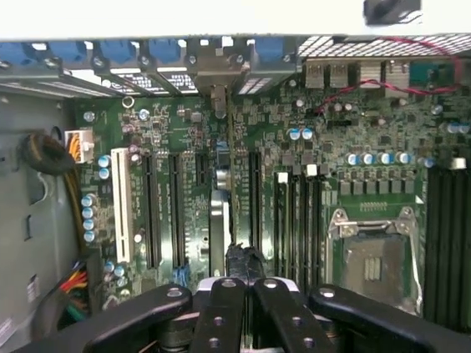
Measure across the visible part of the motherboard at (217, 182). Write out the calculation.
True size: about 27.6 cm
Opposite edges: (81, 180), (427, 187)
Apparent size = sqrt((427 - 81)^2 + (187 - 180)^2) = 346 px
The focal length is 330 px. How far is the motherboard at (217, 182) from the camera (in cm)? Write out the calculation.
Depth = focal length * true size / apparent size = 330 * 27.6 / 346 = 26.3 cm
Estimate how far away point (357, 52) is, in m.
0.205
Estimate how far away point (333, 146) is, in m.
0.258
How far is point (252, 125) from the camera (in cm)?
25.5
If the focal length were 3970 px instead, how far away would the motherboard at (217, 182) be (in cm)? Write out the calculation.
Depth = focal length * true size / apparent size = 3970 * 27.6 / 346 = 316.7 cm
